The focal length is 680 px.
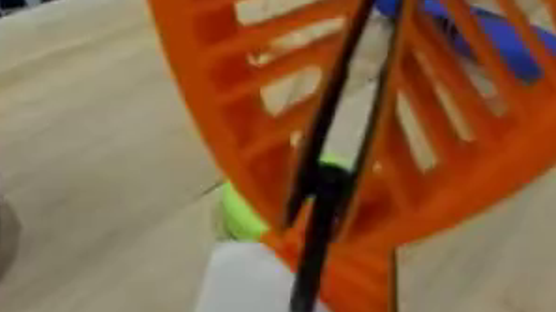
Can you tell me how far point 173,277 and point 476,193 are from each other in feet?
0.95

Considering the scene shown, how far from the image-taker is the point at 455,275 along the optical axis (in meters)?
0.39

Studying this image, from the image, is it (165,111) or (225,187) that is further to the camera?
(165,111)

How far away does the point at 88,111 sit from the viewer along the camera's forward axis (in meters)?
0.54

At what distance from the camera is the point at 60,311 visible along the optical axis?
378mm

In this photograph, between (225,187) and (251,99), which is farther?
(225,187)

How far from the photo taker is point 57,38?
637mm

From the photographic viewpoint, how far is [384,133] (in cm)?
13.1

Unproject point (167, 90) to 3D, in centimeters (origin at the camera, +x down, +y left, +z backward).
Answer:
(-5.2, 8.5, -56.1)

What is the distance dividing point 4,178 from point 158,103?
0.12 m

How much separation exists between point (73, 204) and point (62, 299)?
80mm

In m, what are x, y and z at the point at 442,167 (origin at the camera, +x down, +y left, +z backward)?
(0.002, -0.032, -0.130)

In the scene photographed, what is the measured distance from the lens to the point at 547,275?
0.38 m

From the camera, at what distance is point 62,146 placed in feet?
1.64

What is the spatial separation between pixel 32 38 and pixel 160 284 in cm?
33.4

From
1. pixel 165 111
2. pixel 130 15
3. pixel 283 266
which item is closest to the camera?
pixel 283 266

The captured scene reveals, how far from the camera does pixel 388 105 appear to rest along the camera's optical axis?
12.8 cm

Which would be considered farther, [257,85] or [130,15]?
[130,15]

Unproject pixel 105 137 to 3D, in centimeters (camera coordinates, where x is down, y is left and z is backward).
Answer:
(-1.3, 11.9, -51.0)

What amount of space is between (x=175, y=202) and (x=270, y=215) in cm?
31.0

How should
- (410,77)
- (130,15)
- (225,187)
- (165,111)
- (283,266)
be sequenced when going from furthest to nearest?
(130,15), (165,111), (225,187), (283,266), (410,77)

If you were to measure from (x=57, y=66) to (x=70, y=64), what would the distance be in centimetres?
1.0

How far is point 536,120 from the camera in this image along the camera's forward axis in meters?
0.12
